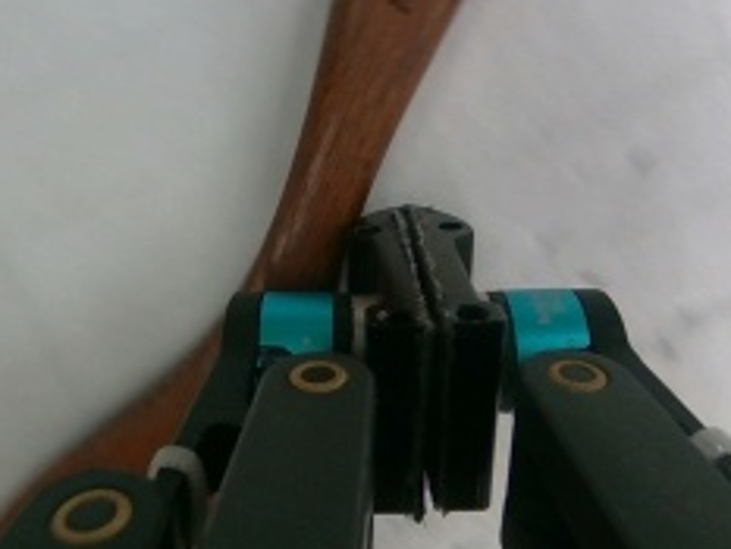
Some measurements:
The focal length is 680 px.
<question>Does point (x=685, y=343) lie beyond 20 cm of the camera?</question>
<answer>Nope.</answer>
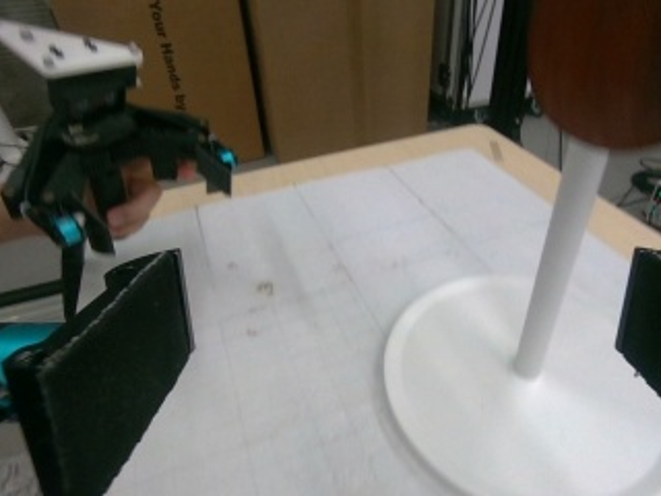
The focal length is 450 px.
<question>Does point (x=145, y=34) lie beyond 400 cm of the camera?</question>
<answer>Nope.</answer>
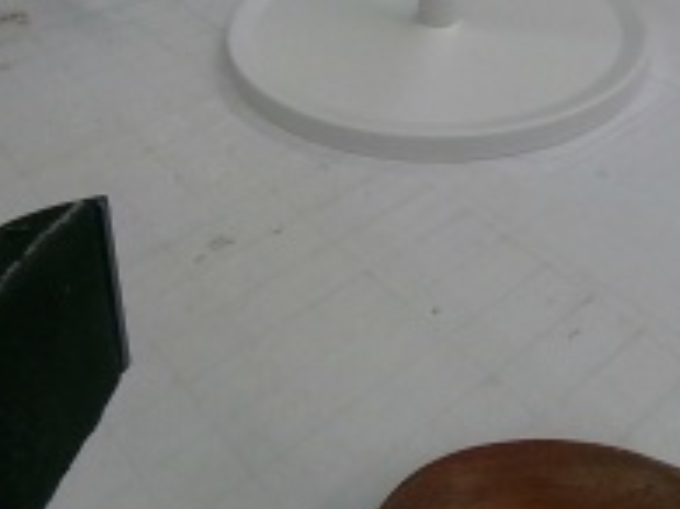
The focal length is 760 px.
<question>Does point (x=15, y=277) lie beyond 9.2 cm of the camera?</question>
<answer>Nope.</answer>
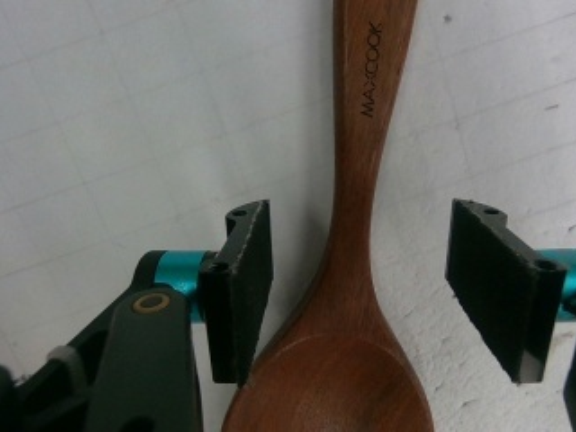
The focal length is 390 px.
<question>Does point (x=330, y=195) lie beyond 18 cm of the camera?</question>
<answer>Nope.</answer>
